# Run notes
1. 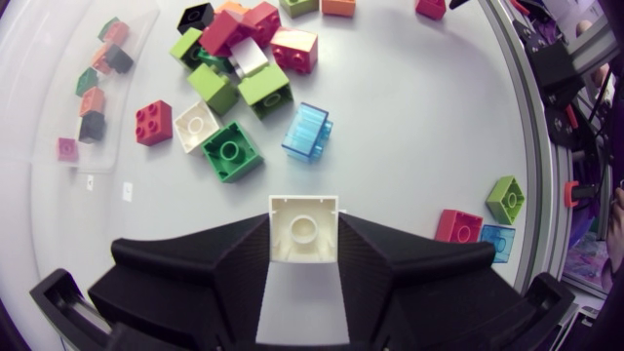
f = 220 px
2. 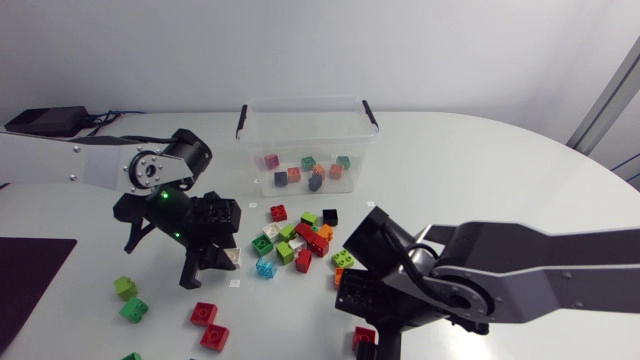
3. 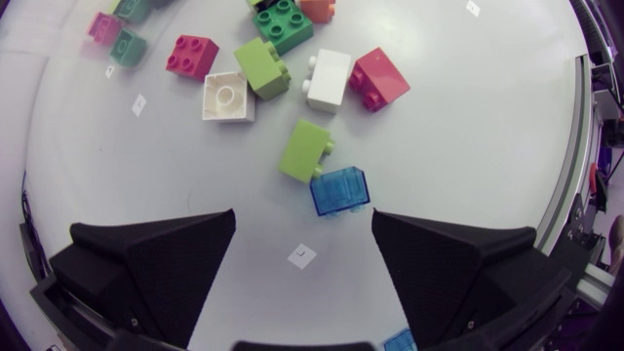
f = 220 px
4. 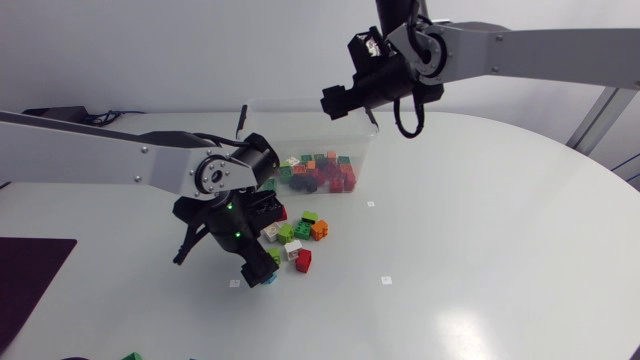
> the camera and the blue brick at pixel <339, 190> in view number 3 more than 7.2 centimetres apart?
Yes
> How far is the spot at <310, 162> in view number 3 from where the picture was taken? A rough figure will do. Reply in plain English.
12 centimetres or so.
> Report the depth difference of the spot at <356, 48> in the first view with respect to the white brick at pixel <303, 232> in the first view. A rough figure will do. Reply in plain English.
Around 8 centimetres, I think.
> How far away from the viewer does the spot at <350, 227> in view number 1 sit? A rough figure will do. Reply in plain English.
Approximately 8 centimetres.
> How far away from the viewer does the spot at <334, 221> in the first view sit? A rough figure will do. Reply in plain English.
10 centimetres or so.
